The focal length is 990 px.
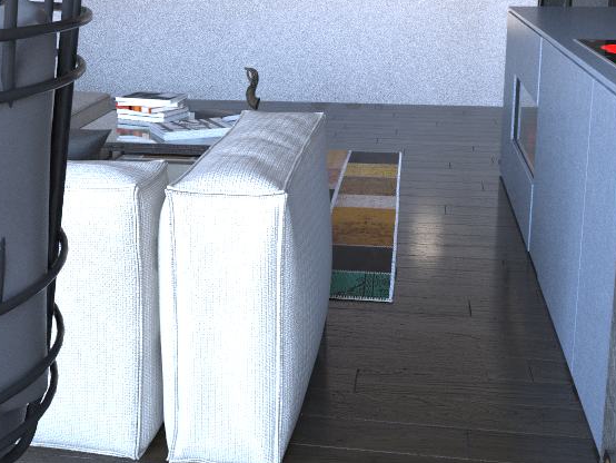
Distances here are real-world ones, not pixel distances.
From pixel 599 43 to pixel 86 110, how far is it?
276cm

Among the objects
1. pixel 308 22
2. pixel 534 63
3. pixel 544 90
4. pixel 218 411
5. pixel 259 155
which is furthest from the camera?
pixel 308 22

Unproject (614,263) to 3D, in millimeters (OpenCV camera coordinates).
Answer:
(665, 66, 2230)

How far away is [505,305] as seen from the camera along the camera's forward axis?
3.30 metres

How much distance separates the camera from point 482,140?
19.4ft

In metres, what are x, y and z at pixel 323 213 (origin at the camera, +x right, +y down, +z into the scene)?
(0.04, -0.05, 2.62)

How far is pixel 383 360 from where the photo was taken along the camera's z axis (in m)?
2.86

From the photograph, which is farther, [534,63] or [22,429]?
[534,63]

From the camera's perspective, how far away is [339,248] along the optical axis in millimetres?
3818

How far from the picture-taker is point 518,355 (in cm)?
291

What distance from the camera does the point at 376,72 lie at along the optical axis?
7.15 metres

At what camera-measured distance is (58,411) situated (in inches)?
88.7

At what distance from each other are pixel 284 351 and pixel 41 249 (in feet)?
4.02

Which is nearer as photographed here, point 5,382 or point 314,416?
point 5,382

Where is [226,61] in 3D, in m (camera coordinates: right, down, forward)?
(-0.60, -1.26, 7.24)

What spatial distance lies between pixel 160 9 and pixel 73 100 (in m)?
2.40

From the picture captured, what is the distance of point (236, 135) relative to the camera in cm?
265

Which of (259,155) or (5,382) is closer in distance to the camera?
(5,382)

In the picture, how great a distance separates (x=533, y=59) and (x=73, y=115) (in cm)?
225

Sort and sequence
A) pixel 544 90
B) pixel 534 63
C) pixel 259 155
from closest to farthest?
1. pixel 259 155
2. pixel 544 90
3. pixel 534 63

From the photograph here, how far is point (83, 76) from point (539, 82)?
181 inches

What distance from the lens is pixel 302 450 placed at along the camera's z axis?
7.73 ft

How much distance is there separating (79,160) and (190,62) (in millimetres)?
5084
